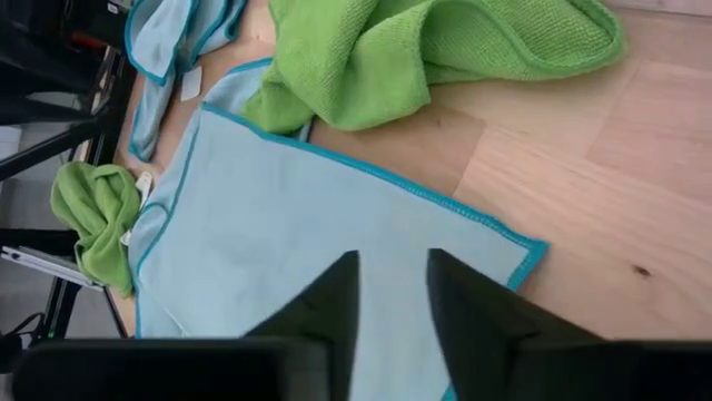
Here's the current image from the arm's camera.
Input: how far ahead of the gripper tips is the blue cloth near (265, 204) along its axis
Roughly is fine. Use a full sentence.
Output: In the gripper's forward direction, the gap from the tips to the blue cloth near (265, 204) measures 8 inches.
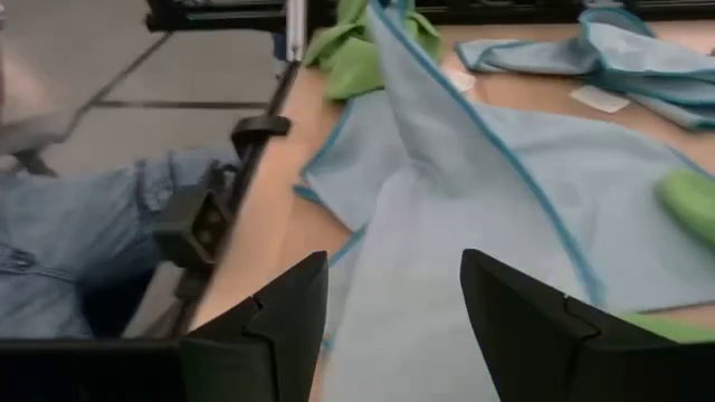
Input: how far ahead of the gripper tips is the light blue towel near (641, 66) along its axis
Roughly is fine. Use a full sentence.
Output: In the gripper's forward direction, the gap from the tips to the light blue towel near (641, 66) measures 12 inches.
